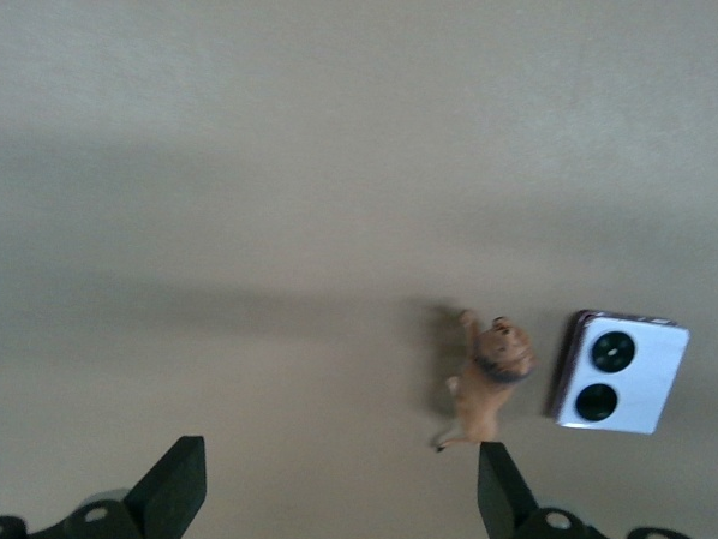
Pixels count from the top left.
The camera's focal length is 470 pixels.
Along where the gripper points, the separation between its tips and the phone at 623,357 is 5.9 inches.
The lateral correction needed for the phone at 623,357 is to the right.
